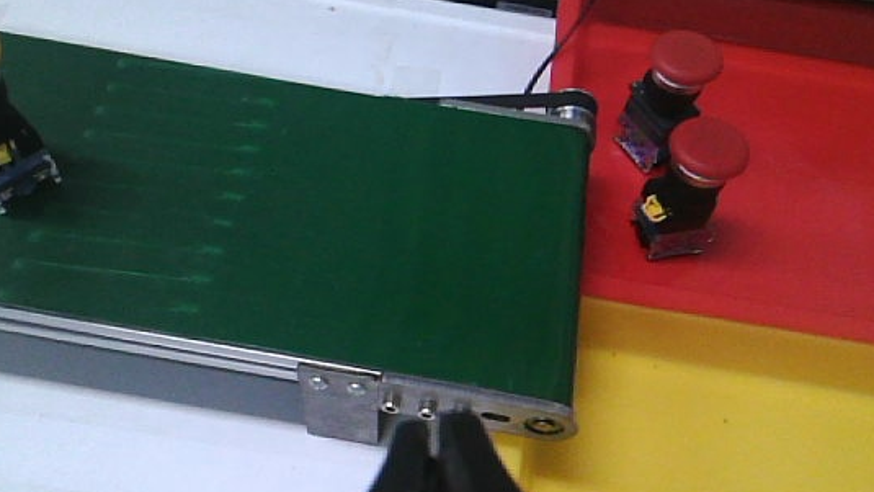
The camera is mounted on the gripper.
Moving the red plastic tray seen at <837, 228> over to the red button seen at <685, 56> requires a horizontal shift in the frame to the left.
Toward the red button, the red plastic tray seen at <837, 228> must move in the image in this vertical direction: up.
